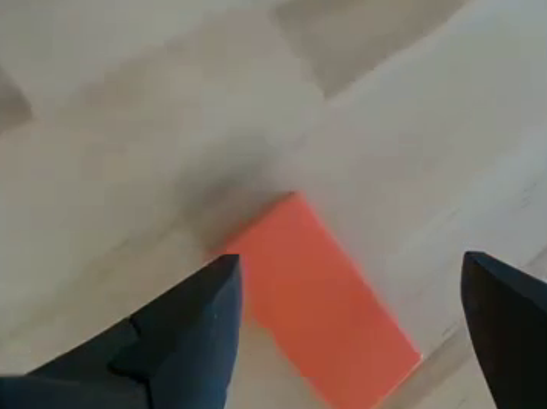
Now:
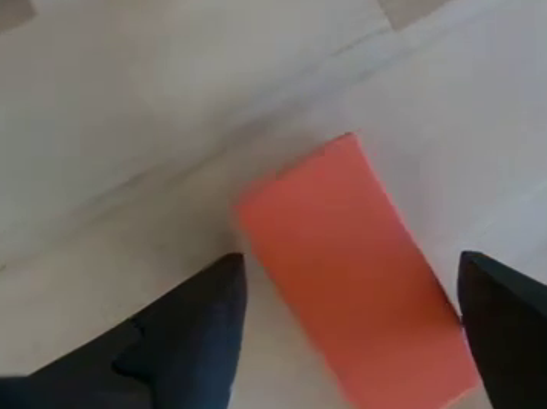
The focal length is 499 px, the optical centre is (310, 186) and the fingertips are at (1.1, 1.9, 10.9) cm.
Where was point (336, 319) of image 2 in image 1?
[305, 336]
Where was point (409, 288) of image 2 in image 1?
[358, 306]
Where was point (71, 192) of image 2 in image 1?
[73, 258]
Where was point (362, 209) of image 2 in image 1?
[312, 251]
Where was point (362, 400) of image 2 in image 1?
[329, 392]
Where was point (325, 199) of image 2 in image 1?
[283, 247]
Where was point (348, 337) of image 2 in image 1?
[315, 348]
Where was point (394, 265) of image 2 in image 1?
[344, 289]
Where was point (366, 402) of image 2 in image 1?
[333, 393]
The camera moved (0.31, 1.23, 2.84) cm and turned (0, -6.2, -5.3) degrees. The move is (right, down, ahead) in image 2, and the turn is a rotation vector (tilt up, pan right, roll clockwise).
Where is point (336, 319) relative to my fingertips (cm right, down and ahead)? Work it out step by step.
In image 1: (305, 336)
Lens distortion: small
Without the rotation = (305, 336) rotated by (0, 6.2, 5.3) degrees = (345, 338)
Parallax in y = 338 - 319 = 19 px
Pixels from centre = 338 - 186 = 152 px
Depth = (focal length * move down - pixels from centre * move ahead) / parallax = (499 * 1.23 - 152 * 2.84) / 19 = (613.77 - 431.68) / 19 = 182.09 / 19 = 9.6 cm
Right of the camera = (x - centre x) * depth / focal length = (336 - 310) * 9.6 / 499 = 0.5 cm
Down from the camera = (y - centre y) * depth / focal length = (319 - 186) * 9.6 / 499 = 2.6 cm
Offset = (right, down, depth) - fingertips = (0.5, 2.6, 9.6) - (1.1, 1.9, 10.9) = (-0.6, 0.7, -1.3) cm
Between the fingers? yes
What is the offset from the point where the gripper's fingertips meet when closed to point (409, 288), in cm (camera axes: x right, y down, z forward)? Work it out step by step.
In image 1: (358, 306)
Lens distortion: small
Without the rotation = (358, 306) rotated by (0, 6.2, 5.3) degrees = (402, 314)
Parallax in y = 314 - 288 = 26 px
Pixels from centre = 314 - 186 = 128 px
Depth = (focal length * move down - pixels from centre * move ahead) / parallax = (499 * 1.23 - 128 * 2.84) / 26 = (613.77 - 363.52) / 26 = 250.25 / 26 = 9.6 cm
Right of the camera = (x - centre x) * depth / focal length = (409 - 310) * 9.6 / 499 = 1.9 cm
Down from the camera = (y - centre y) * depth / focal length = (288 - 186) * 9.6 / 499 = 2.0 cm
Offset = (right, down, depth) - fingertips = (1.9, 2.0, 9.6) - (1.1, 1.9, 10.9) = (0.8, 0.1, -1.3) cm
Between the fingers? yes
